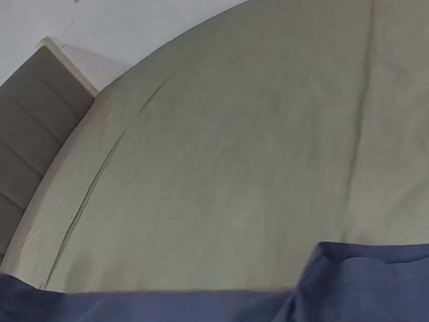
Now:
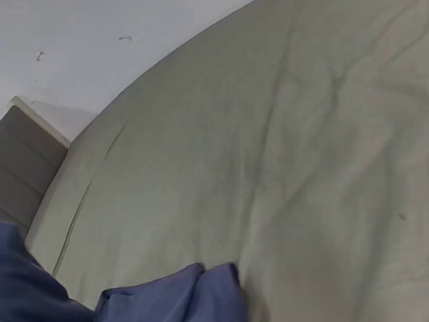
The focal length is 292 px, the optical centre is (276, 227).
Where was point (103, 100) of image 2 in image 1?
[140, 52]
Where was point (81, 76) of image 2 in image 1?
[120, 24]
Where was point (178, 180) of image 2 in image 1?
[239, 152]
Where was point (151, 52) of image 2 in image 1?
[200, 9]
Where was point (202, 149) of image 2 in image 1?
[272, 121]
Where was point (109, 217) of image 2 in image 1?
[142, 180]
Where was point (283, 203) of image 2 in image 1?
[389, 208]
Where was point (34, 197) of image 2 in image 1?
[53, 144]
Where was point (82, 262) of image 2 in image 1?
[104, 228]
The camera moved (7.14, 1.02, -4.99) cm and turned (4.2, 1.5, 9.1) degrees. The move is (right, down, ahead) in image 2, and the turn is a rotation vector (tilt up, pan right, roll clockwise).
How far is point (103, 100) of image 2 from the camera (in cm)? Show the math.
Same point in image 1: (140, 52)
Lens distortion: too large to triangulate
Depth by eye ≈ 104.4 cm
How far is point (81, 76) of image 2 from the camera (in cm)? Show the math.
Same point in image 1: (120, 24)
Lens distortion: too large to triangulate
Depth by eye ≈ 93.5 cm
